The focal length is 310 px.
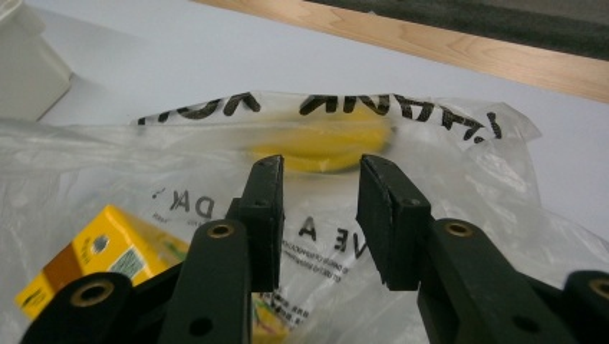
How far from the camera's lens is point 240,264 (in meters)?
0.06

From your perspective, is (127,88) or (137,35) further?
(137,35)

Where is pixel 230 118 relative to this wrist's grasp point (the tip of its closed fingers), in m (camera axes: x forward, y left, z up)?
(0.073, 0.052, 0.038)

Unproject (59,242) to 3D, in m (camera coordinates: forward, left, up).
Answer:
(0.234, 0.184, -0.054)

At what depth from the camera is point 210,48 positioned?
1.025 ft

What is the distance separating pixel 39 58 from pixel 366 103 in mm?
308

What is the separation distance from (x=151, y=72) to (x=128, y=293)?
308mm

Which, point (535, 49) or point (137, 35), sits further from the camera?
point (137, 35)

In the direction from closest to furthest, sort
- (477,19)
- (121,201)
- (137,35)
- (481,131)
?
(481,131) → (121,201) → (137,35) → (477,19)

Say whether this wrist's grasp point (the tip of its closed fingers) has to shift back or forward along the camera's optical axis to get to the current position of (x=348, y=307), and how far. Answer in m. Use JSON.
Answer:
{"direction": "forward", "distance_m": 0.062}

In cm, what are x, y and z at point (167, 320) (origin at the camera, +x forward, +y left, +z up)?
(4.8, 2.1, -2.3)

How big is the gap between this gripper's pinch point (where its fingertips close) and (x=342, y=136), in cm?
8.7

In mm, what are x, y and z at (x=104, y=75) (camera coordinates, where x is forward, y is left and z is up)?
(326, 210, 102)

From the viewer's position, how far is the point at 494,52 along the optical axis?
0.27 m

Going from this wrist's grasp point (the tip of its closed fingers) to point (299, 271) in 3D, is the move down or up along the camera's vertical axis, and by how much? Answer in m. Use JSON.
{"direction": "down", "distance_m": 0.055}

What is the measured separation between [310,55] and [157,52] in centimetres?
16.8

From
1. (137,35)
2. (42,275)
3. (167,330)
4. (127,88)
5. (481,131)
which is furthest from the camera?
(137,35)

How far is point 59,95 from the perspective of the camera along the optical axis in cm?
31.6

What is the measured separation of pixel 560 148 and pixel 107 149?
33.6 cm

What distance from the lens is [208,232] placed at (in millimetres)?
71

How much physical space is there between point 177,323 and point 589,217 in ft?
0.73

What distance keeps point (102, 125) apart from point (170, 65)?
0.283 feet

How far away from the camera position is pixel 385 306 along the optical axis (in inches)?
6.72

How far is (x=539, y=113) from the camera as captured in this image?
8.38 inches

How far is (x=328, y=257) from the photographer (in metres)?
0.19

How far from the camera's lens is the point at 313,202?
210 millimetres

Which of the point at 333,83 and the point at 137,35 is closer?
the point at 333,83
